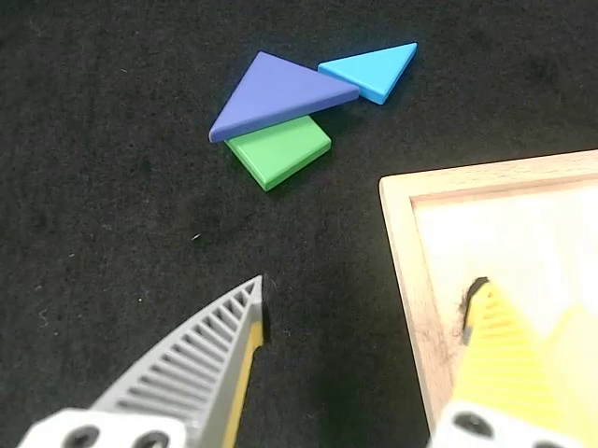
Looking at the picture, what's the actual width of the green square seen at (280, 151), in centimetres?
2 centimetres

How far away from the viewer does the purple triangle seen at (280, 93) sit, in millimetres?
175 millimetres

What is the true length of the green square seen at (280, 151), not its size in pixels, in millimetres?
35 millimetres

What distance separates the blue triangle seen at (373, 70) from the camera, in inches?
7 inches

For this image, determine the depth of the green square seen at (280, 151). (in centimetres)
18 centimetres

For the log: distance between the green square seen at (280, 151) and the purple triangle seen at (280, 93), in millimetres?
24 millimetres

